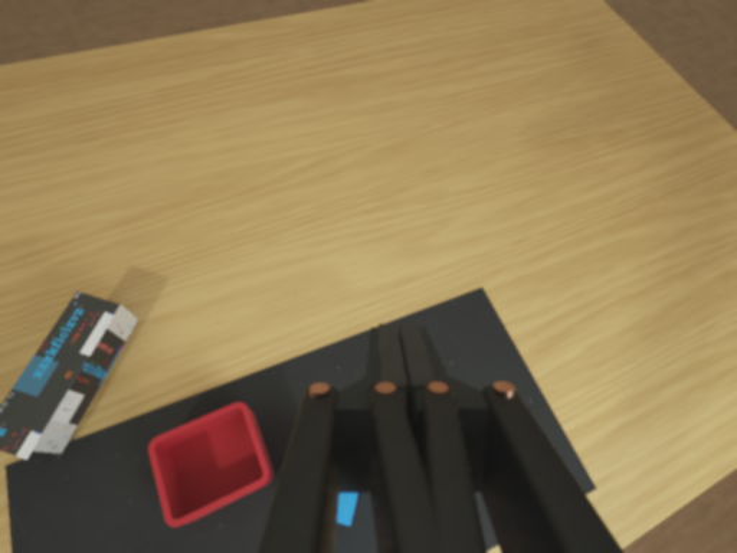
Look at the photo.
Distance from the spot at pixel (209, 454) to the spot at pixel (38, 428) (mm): 162
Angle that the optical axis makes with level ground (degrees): 64
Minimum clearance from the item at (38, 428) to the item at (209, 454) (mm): 99
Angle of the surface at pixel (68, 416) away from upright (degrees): 0
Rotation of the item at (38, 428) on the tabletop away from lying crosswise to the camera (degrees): 74
